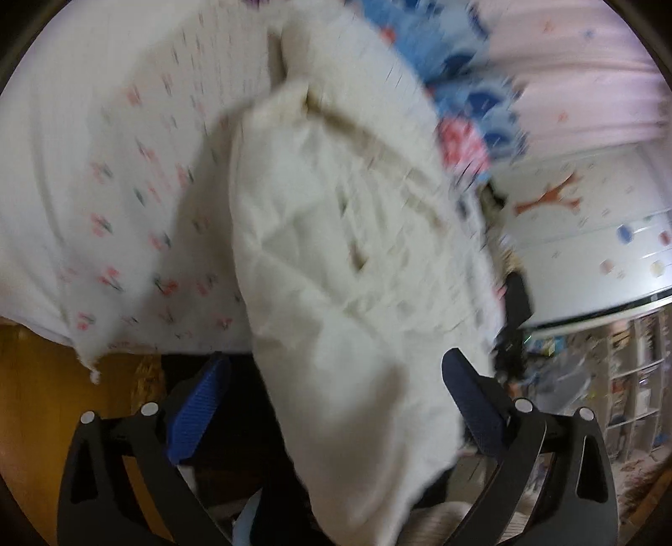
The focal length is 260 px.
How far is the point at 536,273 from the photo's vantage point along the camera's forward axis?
1.472 metres

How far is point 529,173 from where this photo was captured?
1.551m

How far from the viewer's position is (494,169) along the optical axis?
5.408ft

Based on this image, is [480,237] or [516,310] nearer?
[480,237]

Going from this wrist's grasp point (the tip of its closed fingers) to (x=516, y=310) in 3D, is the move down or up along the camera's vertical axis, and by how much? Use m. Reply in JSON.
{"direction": "down", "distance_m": 0.150}

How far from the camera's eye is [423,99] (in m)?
0.912

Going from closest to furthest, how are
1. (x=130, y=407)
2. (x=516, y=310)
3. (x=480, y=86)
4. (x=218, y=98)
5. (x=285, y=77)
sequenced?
(x=218, y=98)
(x=285, y=77)
(x=130, y=407)
(x=480, y=86)
(x=516, y=310)

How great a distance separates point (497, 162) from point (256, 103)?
199.9 centimetres

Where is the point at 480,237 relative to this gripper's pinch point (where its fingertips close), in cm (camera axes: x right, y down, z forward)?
(73.1, -26.3, 103.5)

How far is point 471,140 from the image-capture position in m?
1.110

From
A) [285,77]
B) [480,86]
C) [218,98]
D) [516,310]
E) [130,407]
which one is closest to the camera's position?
[218,98]

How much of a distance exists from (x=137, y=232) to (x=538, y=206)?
2.247 m

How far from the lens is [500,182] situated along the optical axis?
172.5cm

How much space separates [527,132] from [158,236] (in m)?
1.946

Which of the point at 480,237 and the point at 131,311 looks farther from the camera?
the point at 480,237

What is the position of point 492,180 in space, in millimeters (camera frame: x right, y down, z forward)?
(1300, -851, 1772)

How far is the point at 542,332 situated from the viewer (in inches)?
53.43

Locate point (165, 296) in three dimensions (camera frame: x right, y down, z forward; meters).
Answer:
(-0.113, 0.010, 0.144)

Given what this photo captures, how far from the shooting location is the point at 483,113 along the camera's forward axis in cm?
99.3

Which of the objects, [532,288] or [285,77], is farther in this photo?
[532,288]

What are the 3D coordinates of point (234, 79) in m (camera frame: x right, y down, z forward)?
(-0.103, -0.202, 0.184)

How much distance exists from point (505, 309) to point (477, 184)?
0.785 m

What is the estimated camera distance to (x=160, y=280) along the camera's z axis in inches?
5.45

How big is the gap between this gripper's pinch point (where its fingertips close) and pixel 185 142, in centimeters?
17.6

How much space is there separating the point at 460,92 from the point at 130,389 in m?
1.638

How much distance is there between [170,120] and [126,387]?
52.2 cm

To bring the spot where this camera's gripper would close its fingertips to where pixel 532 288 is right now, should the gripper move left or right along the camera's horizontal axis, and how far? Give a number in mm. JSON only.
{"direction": "right", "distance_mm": 1403}
